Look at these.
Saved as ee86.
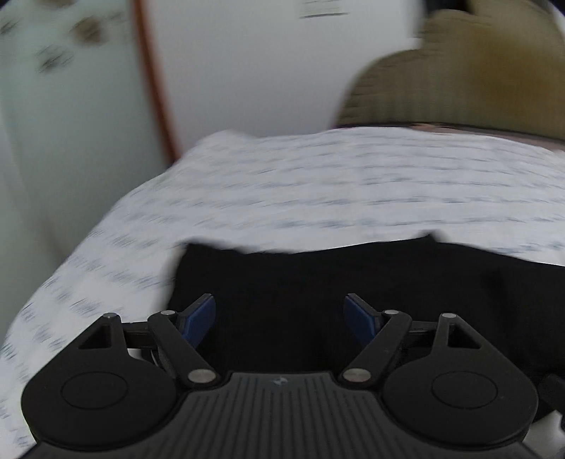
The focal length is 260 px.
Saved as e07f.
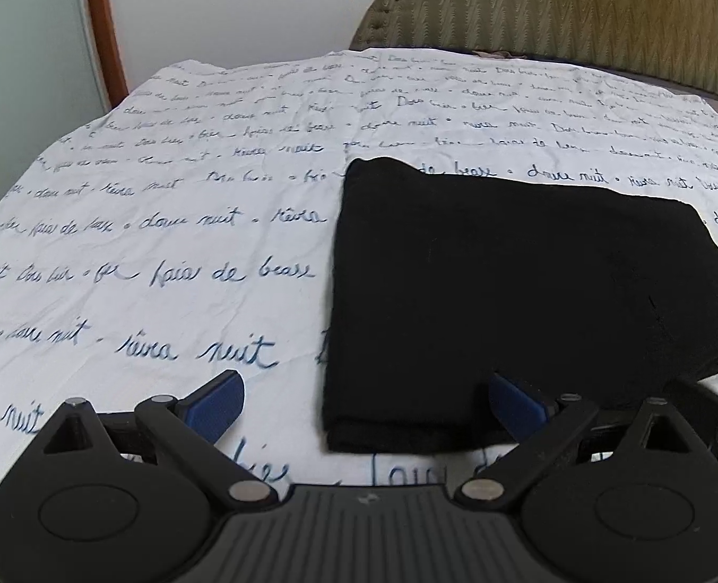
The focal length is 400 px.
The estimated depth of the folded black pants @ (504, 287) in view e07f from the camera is 8 inches.
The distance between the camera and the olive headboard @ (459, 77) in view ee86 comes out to 29 inches.
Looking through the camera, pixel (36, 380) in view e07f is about 7 inches away.
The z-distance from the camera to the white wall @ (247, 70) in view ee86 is 37 inches.
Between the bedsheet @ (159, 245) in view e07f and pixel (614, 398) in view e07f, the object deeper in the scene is the bedsheet @ (159, 245) in view e07f.
